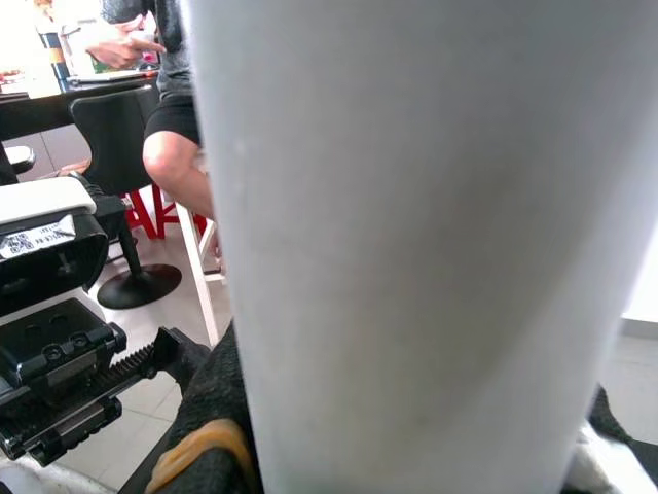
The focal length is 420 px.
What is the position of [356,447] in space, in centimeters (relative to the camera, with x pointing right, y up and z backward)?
(0.4, -3.0, -6.1)

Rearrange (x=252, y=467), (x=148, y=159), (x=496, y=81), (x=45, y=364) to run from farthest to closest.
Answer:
(x=148, y=159)
(x=45, y=364)
(x=252, y=467)
(x=496, y=81)

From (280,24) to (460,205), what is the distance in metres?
0.028

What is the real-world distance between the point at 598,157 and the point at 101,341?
0.174m

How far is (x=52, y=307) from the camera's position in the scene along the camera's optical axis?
16.2 centimetres

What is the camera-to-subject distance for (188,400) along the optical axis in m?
0.068

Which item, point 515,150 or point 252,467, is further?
point 252,467

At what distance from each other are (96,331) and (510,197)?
16.7cm

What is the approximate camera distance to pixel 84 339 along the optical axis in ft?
0.525

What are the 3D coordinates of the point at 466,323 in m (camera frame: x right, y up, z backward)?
(0.017, -0.010, -0.051)

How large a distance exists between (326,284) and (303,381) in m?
0.016

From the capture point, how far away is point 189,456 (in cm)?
6.0

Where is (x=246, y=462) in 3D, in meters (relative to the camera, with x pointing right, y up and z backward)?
(-0.013, -0.035, -0.065)

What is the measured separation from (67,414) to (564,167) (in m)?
0.185

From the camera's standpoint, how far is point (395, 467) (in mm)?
61

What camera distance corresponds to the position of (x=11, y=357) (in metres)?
0.146

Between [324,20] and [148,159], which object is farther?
[148,159]

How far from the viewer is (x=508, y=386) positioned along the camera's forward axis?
5.5cm

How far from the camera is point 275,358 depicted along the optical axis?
61 millimetres

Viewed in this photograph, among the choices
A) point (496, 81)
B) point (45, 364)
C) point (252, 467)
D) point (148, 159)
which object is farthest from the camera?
point (148, 159)

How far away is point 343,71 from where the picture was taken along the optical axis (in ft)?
0.143

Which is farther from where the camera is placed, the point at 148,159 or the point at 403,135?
the point at 148,159
